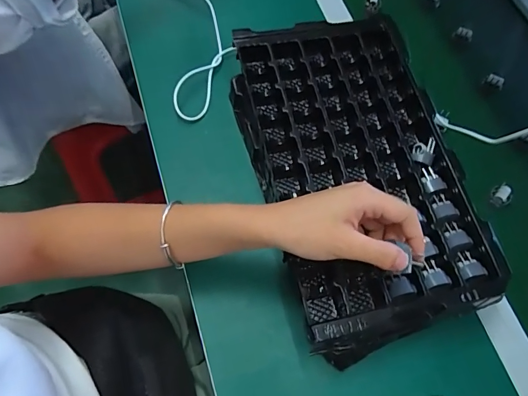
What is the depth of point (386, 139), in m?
0.396
